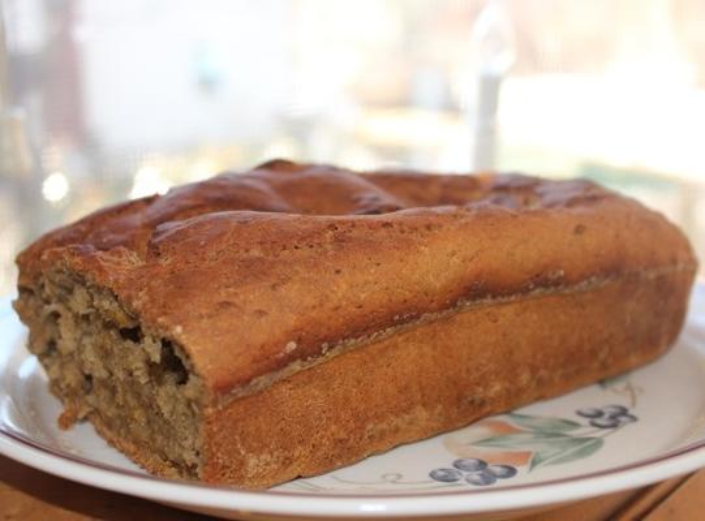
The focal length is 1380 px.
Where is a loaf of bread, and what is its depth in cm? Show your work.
Location: (343, 311)
Edges: (30, 343), (692, 275)
Span in the image = sqrt((692 - 30)^2 + (343 - 275)^2) = 665 px
Physical span ≈ 19.0 cm
Depth = focal length * physical span / span in the image = 1380 * 19.0 / 665 = 39.4 cm
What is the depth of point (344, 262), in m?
0.378
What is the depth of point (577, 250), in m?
0.430
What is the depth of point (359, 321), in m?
0.379
